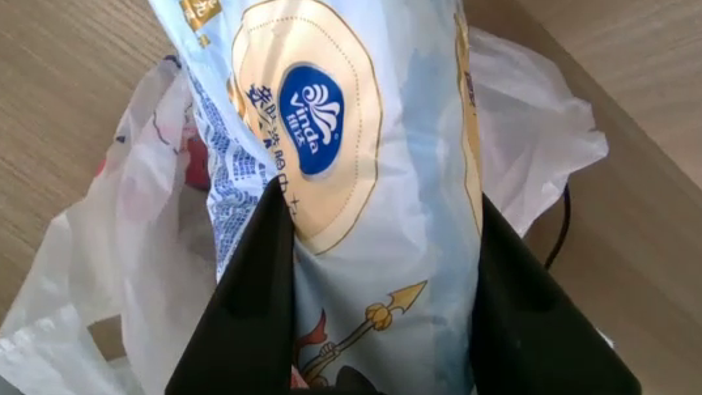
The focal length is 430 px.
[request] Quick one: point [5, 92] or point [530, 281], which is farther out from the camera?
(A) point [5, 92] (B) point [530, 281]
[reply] (A) point [5, 92]
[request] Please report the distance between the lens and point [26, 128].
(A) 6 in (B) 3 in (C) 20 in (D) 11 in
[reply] (D) 11 in
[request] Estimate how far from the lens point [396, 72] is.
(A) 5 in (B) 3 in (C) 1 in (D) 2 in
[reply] (B) 3 in
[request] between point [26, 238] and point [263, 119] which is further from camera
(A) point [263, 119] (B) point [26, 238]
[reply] (B) point [26, 238]
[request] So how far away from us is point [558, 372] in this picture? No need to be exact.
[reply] 3 in.
